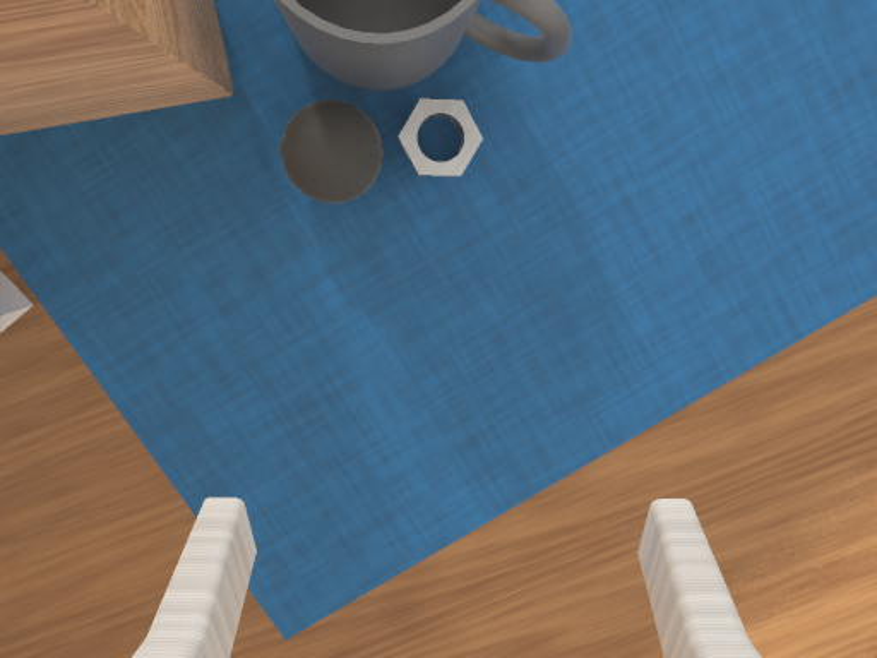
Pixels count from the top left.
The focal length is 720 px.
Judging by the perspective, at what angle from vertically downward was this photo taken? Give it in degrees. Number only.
12

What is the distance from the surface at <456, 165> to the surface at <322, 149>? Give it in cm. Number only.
6.2

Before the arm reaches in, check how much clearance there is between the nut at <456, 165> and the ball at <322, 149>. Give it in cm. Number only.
0.8

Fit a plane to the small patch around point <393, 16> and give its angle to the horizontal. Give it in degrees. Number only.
0

